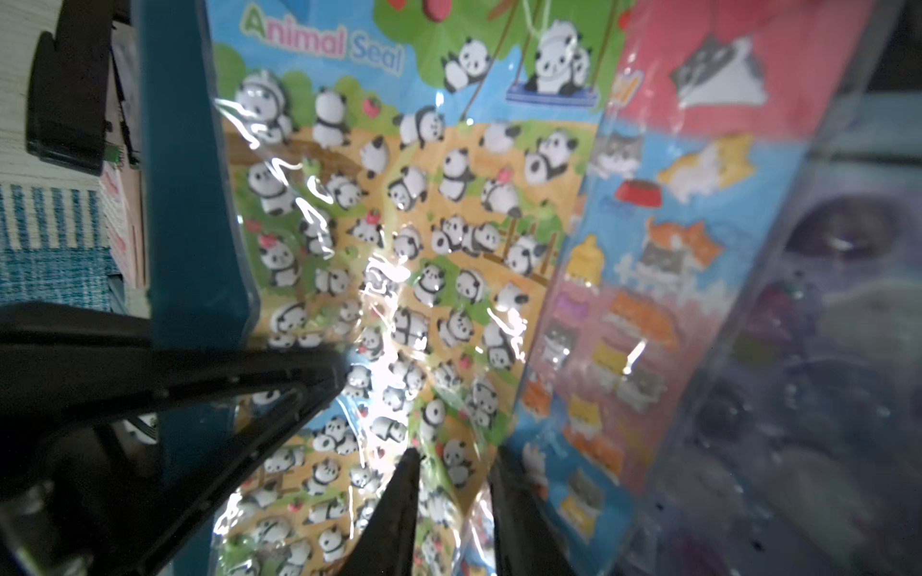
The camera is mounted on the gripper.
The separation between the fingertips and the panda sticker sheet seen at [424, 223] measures 0.067 m.
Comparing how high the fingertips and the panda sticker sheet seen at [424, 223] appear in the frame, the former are lower.
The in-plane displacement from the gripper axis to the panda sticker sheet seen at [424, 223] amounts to 0.009 m to the left and 0.063 m up.
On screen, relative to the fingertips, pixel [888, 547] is lower.
